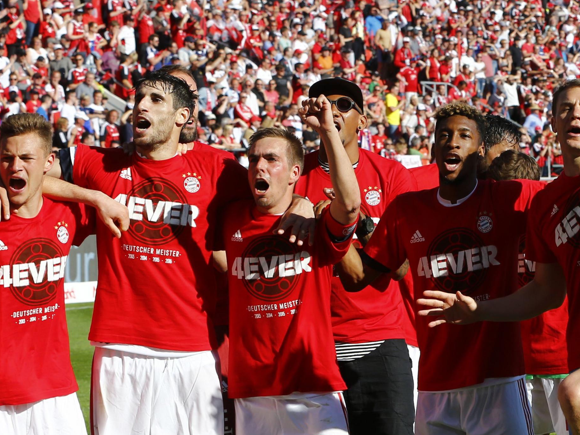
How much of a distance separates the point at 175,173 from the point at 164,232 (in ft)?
1.29

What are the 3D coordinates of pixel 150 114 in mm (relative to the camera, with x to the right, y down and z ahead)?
(-755, -557, 9725)

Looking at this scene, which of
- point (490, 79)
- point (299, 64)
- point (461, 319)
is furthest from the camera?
point (490, 79)

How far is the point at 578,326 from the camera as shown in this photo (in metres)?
8.84

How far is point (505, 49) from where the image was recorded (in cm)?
5717

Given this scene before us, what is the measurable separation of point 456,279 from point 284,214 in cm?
95

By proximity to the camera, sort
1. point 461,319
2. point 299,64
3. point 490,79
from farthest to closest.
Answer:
point 490,79 → point 299,64 → point 461,319

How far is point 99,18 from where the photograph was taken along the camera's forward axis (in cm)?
4080

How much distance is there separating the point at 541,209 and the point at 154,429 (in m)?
2.30

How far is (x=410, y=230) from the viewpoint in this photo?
9.56 meters

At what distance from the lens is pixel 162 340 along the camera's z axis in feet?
31.1

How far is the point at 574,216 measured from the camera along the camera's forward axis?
881cm

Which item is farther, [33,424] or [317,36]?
[317,36]

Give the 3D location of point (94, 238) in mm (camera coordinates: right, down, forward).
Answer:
(-2862, 308, 26298)

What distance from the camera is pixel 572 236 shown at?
8.79 meters

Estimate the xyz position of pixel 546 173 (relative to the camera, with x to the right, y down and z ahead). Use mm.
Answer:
(6261, -1087, 44227)

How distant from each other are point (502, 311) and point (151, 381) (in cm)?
190

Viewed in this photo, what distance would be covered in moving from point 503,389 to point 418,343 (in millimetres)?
1072

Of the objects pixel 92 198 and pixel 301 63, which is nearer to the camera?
pixel 92 198

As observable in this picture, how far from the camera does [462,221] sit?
9392mm

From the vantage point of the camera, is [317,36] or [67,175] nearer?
[67,175]

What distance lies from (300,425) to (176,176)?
1.69 m

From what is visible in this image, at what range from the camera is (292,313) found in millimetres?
9184
